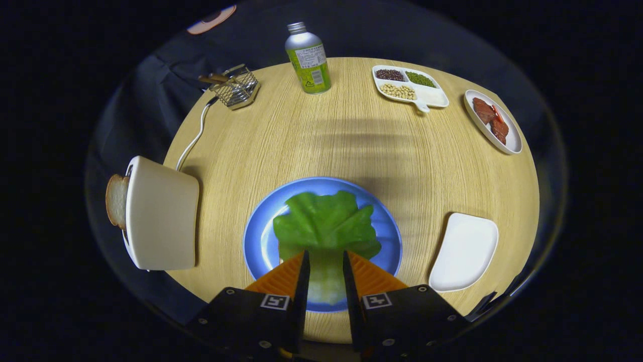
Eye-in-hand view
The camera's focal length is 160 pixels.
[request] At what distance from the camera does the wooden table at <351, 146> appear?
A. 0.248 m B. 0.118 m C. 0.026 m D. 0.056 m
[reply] A
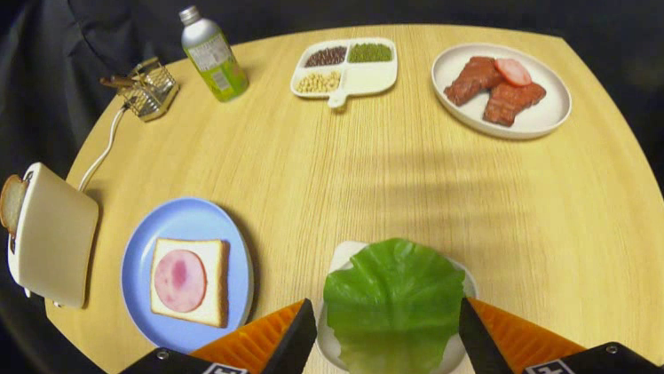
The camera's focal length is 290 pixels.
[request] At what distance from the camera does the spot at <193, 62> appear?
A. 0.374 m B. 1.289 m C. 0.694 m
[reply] A
